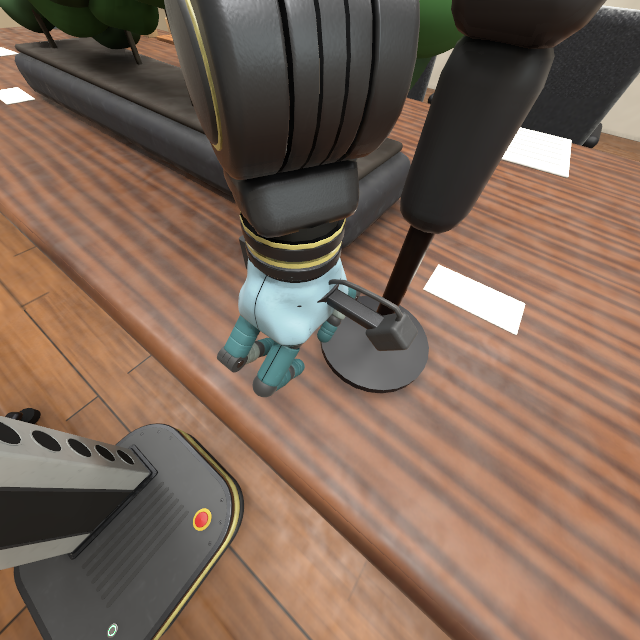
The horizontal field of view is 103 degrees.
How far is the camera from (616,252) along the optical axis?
611mm

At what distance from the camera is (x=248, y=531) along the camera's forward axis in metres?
0.86

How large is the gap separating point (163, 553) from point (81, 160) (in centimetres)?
109.0

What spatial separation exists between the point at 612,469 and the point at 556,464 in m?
0.08

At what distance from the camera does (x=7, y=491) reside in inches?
15.78

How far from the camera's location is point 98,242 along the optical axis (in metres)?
0.54

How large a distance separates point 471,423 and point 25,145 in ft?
4.43

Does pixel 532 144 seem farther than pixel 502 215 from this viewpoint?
Yes

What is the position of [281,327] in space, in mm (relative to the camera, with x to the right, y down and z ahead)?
(-25, 5, 166)

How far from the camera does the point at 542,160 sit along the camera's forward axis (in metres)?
0.87

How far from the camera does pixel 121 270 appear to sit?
49.7 centimetres

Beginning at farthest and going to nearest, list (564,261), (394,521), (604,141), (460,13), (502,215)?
1. (604,141)
2. (502,215)
3. (564,261)
4. (394,521)
5. (460,13)

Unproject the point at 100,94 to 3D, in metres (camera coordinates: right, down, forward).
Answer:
(-0.621, -0.638, 0.716)

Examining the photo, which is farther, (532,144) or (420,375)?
(532,144)

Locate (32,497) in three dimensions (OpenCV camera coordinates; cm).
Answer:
(-50.5, 31.2, 44.4)

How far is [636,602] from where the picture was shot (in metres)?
0.27

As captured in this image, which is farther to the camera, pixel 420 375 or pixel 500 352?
pixel 500 352

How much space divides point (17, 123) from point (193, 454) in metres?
1.23

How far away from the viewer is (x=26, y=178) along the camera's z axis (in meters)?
0.66

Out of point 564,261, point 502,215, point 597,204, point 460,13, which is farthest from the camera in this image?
point 597,204

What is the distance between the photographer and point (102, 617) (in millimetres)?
573

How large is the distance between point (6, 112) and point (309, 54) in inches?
59.56

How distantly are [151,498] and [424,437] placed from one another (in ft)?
2.55
